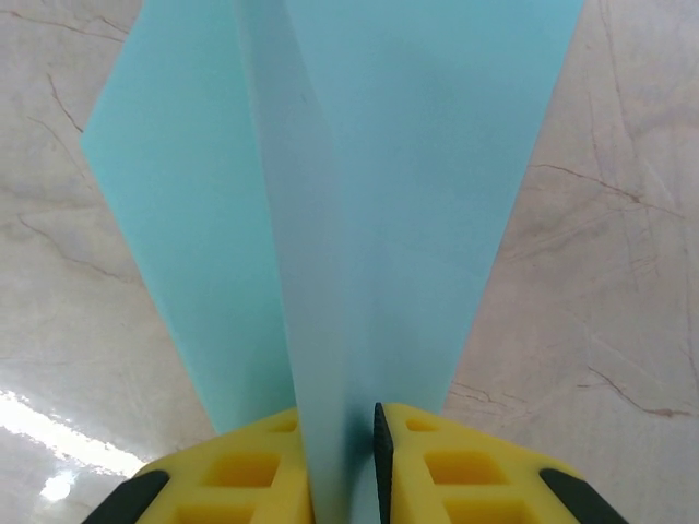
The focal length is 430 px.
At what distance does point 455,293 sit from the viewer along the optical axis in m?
0.10

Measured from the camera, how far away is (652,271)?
10.7 cm

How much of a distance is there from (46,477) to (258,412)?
0.04 m

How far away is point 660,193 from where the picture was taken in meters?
0.11

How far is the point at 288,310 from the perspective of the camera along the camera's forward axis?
0.309 feet

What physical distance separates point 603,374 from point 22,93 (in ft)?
0.48

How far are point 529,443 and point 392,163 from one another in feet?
0.24

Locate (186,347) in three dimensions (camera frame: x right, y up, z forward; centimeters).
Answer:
(-3.4, -1.8, 9.2)

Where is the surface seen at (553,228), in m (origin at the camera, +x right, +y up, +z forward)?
(0.051, 0.009, 0.104)

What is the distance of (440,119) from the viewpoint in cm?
10.0

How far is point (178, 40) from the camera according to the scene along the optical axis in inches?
3.75

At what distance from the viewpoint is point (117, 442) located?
8.9 centimetres

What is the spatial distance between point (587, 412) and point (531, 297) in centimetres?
3.1

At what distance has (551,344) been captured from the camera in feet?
0.34

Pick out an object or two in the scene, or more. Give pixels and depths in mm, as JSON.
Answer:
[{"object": "marbled table", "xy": [634, 274], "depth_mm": 106}, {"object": "paper", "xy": [371, 164], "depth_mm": 98}]
